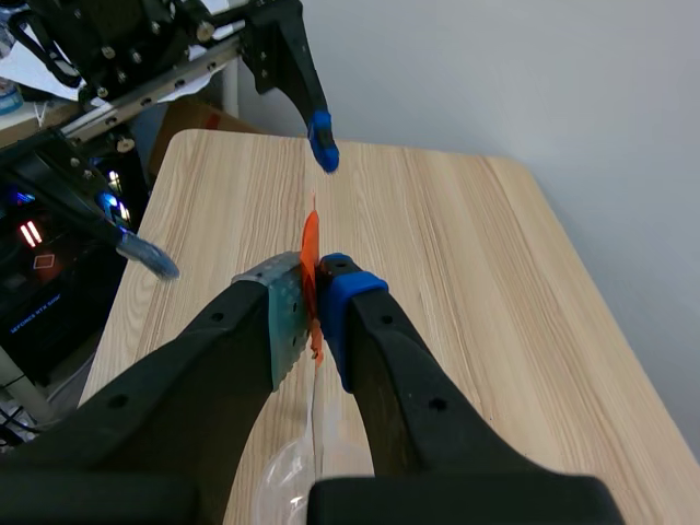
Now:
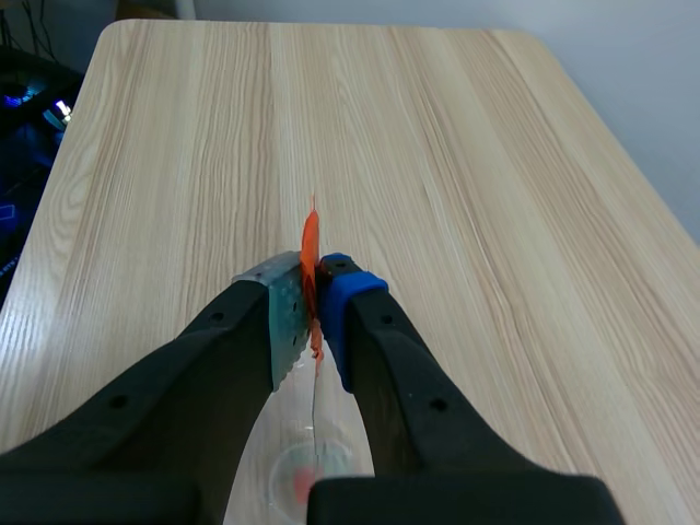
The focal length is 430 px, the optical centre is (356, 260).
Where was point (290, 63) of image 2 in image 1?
[320, 177]
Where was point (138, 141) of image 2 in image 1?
[196, 238]
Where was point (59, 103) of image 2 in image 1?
[111, 171]
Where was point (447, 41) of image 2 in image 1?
[449, 163]
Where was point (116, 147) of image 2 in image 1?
[179, 241]
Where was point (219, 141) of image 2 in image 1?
[260, 242]
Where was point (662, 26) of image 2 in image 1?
[622, 171]
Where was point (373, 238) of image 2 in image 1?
hidden
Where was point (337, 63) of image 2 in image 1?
[358, 179]
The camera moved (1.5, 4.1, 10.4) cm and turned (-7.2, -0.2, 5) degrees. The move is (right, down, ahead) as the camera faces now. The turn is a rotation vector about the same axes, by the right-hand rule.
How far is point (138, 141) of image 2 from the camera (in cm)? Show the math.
In image 1: (196, 238)
Lens distortion: small
Corrected for the turn = (196, 238) rotated by (7.2, 0.2, -5) degrees = (192, 198)
Parallax in y = 198 - 141 = 57 px
Pixels from centre = 198 - 260 = -62 px
Depth = (focal length * move down - pixels from centre * move ahead) / parallax = (430 * 4.1 - (-62) * 10.4) / 57 = (1763 - (-644.8)) / 57 = 2407.8 / 57 = 42.2 cm
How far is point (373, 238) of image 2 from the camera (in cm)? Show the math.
In image 1: hidden, so can't triangulate
Estimated depth: about 37.4 cm
